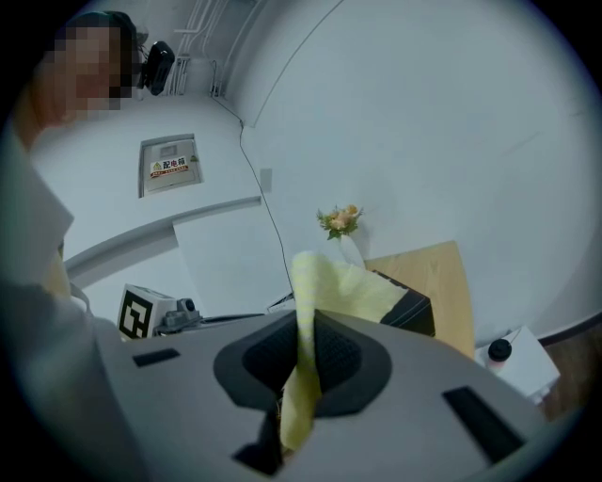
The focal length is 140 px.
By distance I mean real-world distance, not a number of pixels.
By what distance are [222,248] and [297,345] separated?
0.957 m

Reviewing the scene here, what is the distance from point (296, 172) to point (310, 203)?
23.4 centimetres

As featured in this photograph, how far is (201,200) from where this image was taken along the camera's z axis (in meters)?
0.814

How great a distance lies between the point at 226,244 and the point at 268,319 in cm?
95.9

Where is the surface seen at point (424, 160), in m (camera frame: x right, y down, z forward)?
(0.450, -0.298, 0.403)

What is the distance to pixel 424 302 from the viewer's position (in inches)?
6.99

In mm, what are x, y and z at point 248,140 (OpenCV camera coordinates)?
(-497, -863, 1052)

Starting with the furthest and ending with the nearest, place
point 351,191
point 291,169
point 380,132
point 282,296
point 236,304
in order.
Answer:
point 282,296, point 291,169, point 236,304, point 351,191, point 380,132

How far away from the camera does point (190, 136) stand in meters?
0.870

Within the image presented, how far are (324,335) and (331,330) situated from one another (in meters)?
0.011

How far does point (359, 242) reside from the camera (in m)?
0.733

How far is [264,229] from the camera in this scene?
1.098m

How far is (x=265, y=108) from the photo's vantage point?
2.931 feet

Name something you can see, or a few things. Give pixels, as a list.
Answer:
- yellow cloth (346, 287)

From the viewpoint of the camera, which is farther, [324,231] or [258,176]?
[258,176]

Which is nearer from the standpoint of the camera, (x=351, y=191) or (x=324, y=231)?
(x=351, y=191)

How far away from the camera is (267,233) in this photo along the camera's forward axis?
110.2cm

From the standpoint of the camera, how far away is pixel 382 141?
0.489m
